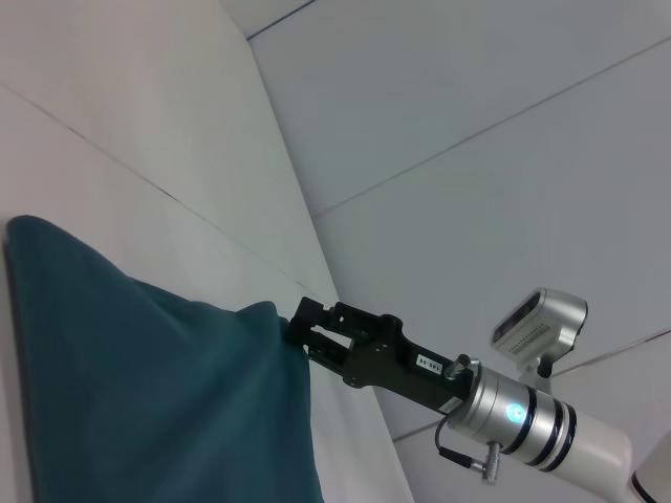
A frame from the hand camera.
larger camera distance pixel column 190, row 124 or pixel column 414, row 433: Pixel column 414, row 433.
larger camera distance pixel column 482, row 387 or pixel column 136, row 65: Pixel column 136, row 65.
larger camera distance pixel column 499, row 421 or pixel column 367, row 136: Pixel column 367, row 136.
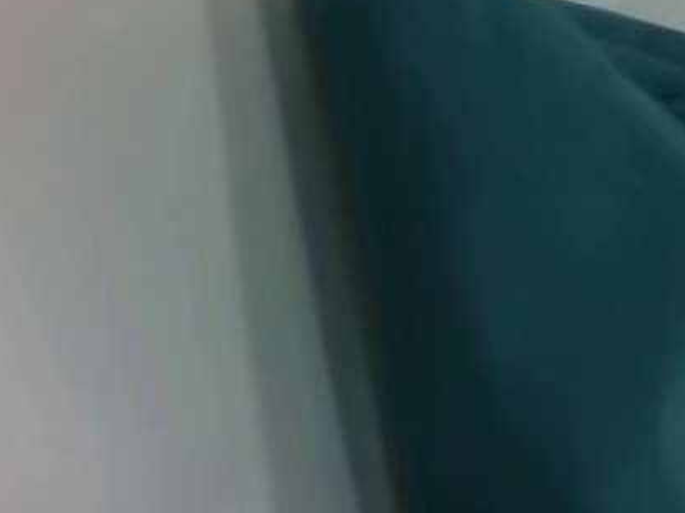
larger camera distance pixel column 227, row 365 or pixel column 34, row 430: Pixel column 227, row 365.
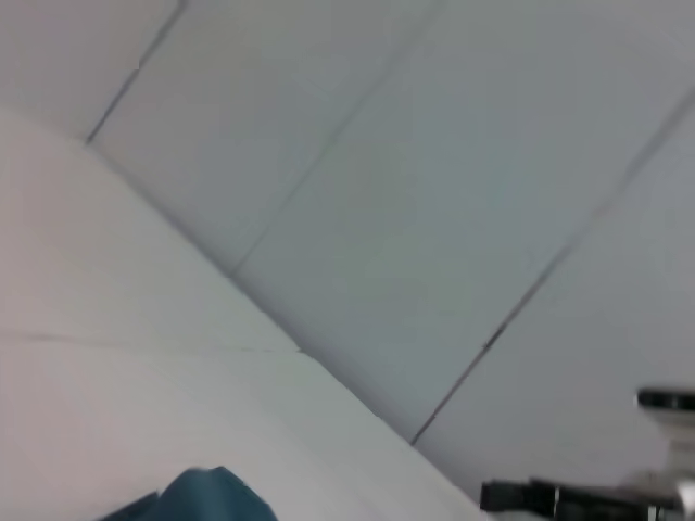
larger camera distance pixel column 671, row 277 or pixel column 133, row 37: Pixel column 133, row 37.
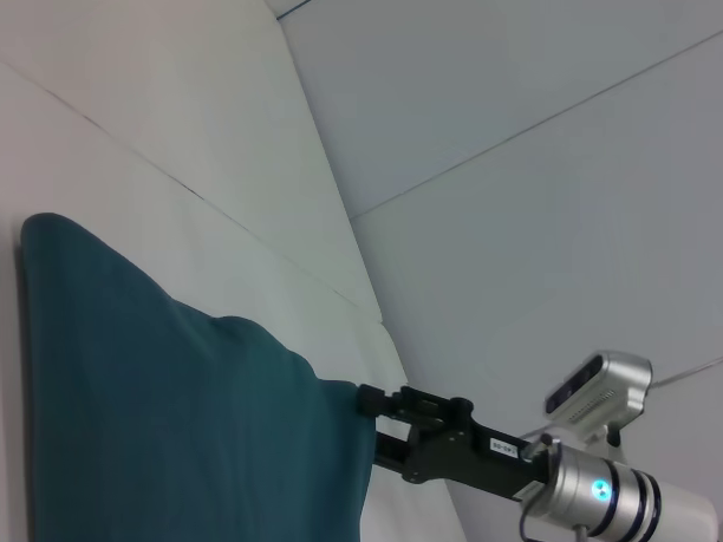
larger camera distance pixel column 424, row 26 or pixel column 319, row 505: Pixel column 424, row 26.
